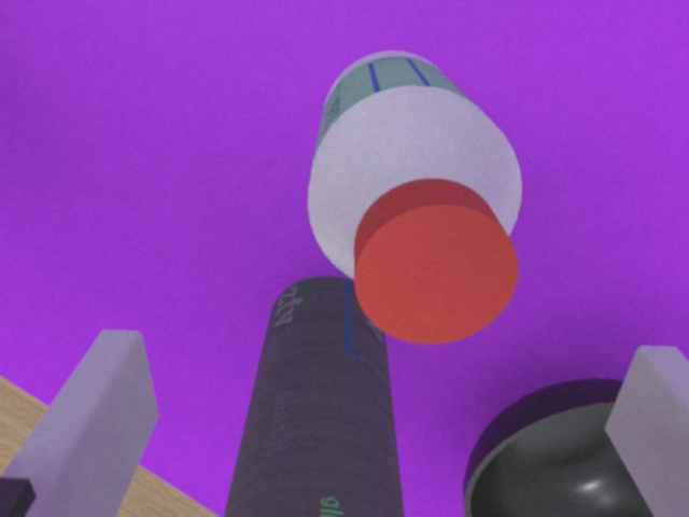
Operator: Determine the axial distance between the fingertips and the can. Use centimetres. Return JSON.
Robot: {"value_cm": 3.3}
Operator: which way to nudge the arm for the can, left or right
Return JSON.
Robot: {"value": "left"}
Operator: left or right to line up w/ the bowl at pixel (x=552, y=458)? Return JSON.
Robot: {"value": "right"}
